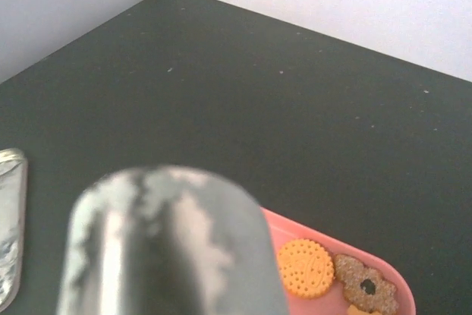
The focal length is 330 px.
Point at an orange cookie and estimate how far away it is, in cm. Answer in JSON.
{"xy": [306, 267], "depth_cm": 25.8}
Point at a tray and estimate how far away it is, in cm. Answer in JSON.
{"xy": [313, 313], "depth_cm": 24.6}
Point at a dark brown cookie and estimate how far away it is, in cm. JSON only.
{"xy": [369, 291], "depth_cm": 24.5}
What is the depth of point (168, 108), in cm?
41.1
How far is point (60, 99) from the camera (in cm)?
44.5
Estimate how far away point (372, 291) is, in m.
0.244
